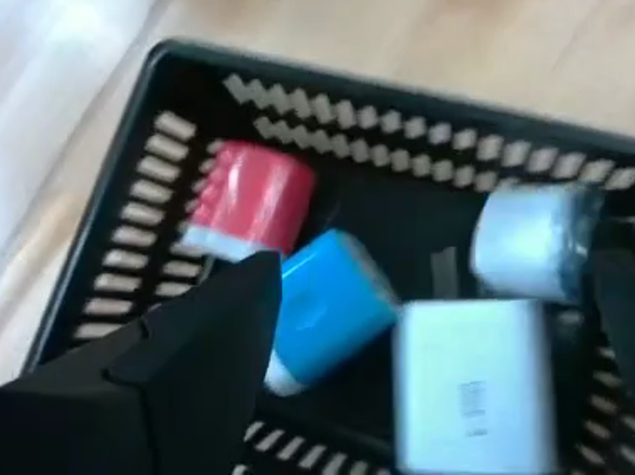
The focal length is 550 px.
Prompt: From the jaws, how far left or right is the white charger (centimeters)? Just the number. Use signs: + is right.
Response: +1.0

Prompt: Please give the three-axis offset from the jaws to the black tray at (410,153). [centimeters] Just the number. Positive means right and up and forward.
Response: [-0.6, +0.7, +5.9]

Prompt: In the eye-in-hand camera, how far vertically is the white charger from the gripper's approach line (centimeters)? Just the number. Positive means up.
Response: -4.3

